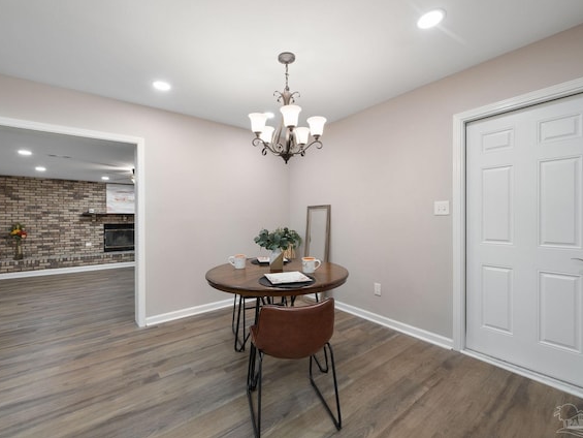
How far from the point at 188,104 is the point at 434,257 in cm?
303

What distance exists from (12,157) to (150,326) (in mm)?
4124

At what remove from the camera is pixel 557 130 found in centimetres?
188

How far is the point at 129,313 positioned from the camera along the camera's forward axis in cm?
323

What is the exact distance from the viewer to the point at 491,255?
219cm

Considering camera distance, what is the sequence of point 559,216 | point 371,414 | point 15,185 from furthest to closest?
point 15,185, point 559,216, point 371,414

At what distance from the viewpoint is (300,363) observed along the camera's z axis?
2.16 m

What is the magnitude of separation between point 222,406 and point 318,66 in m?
2.63

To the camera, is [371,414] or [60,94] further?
[60,94]

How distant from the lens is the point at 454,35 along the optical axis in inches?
72.2

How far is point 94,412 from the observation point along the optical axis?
1.55 meters

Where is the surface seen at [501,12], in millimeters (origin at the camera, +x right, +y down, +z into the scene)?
(1304, -1281, 1641)

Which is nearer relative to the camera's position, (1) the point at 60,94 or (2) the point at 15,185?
(1) the point at 60,94

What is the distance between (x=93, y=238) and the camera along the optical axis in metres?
6.63

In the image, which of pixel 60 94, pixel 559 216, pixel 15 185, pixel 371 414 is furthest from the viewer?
pixel 15 185

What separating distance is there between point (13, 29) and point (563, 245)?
4042 millimetres

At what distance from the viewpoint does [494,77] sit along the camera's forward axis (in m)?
2.12

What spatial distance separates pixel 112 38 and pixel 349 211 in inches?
108

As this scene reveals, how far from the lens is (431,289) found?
250 cm

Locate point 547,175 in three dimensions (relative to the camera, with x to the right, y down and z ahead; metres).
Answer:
(1.84, -0.32, 1.92)

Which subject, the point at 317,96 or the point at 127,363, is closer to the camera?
the point at 127,363

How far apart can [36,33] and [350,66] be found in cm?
230

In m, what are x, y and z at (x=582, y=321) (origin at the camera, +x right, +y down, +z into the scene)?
(1.96, 0.69, 1.81)
